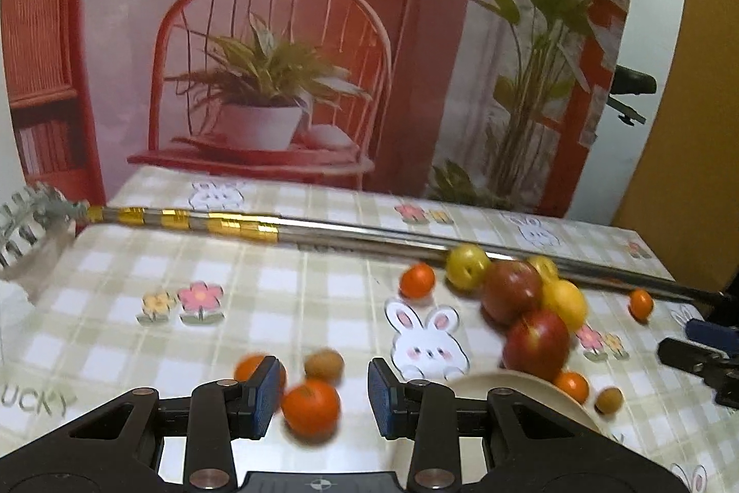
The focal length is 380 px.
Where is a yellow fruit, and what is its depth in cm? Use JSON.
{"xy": [567, 303], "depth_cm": 32.1}
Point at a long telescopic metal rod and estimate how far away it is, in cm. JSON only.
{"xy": [278, 228], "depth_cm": 40.4}
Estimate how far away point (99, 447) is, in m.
0.063
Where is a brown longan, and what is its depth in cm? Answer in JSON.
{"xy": [324, 364], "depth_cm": 27.7}
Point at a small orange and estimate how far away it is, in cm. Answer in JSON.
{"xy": [311, 410], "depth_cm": 23.9}
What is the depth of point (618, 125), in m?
0.877
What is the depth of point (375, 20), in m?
0.526
